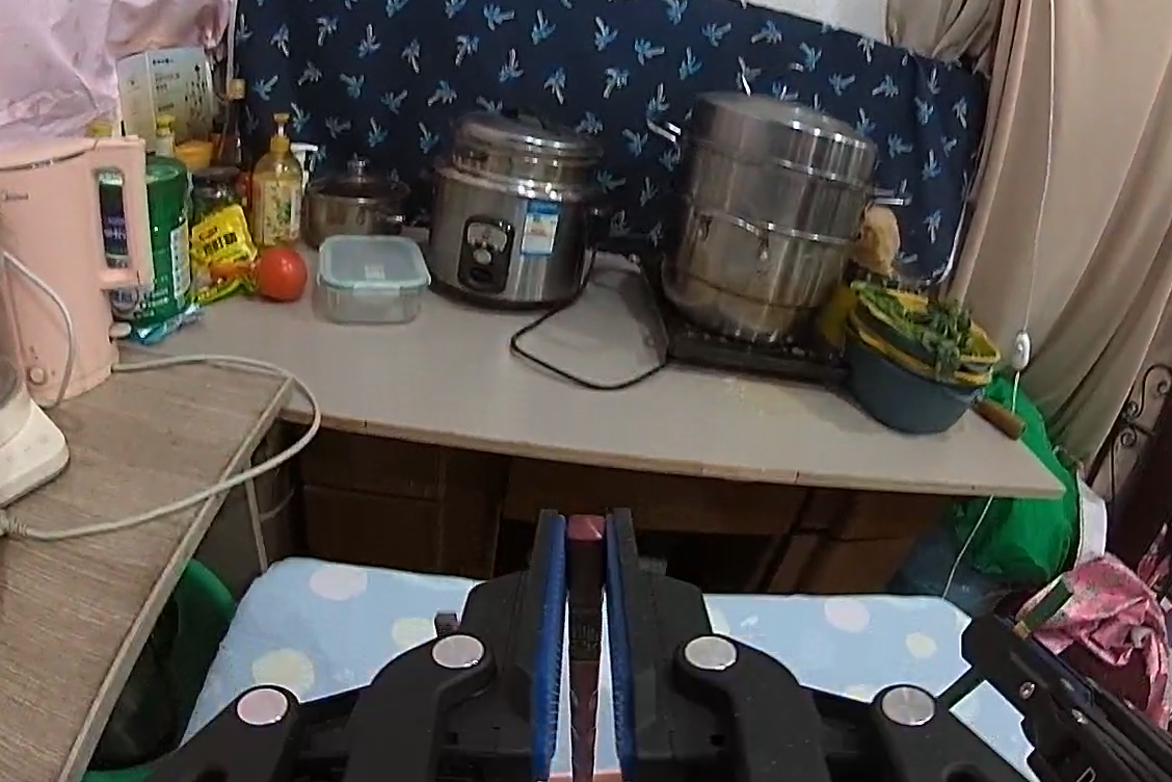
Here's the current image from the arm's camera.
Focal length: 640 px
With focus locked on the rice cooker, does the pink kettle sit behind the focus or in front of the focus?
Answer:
in front of the focus
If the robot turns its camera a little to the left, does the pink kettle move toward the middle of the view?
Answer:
yes
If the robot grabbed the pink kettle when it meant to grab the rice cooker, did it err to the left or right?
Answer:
left
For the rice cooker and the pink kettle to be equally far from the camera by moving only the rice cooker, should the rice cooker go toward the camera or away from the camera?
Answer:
toward the camera
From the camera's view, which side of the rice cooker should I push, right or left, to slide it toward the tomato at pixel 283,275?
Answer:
right
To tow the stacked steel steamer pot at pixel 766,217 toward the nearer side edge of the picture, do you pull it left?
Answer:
no
